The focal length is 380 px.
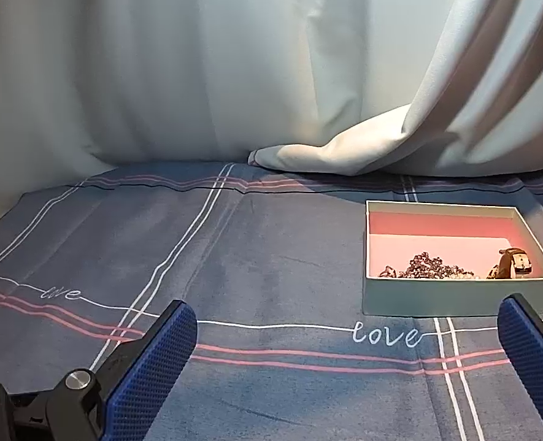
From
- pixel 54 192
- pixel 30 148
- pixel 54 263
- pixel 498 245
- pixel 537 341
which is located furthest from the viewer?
pixel 54 192

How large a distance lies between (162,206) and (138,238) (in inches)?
3.62

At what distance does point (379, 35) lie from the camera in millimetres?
456

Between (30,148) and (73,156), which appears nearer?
(30,148)

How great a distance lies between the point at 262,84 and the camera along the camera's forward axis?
56.1cm

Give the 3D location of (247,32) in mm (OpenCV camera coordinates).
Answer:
(-43, -265, 492)

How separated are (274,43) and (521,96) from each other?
1.232 ft

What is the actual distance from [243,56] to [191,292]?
343 mm

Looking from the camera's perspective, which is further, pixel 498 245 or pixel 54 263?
pixel 54 263

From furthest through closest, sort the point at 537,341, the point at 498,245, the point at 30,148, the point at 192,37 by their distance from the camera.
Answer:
the point at 30,148 → the point at 192,37 → the point at 498,245 → the point at 537,341

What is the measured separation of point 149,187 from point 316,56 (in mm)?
362

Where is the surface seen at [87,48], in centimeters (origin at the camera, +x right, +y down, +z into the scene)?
(-31.8, -26.8, 52.4)

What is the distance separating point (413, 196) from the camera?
1.802ft

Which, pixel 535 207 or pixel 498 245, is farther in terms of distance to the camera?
pixel 535 207

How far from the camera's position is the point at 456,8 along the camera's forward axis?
33.1cm

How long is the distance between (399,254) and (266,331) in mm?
195

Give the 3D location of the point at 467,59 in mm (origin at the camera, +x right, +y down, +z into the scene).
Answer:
(230, -195, 379)

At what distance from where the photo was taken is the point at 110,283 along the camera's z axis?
419 mm

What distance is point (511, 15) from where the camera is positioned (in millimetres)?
341

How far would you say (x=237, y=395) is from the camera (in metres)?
0.278

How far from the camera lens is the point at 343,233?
1.569ft

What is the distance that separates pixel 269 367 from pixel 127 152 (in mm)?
553

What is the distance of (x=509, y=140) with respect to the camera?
0.469 m
